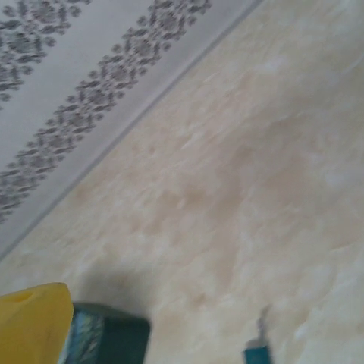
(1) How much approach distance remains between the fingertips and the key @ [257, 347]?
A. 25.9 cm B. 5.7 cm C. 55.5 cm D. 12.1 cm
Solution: D.
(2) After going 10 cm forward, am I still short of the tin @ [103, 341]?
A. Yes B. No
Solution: A.
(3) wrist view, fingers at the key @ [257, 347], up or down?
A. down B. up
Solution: A.
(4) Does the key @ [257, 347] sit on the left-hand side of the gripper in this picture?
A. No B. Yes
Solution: A.
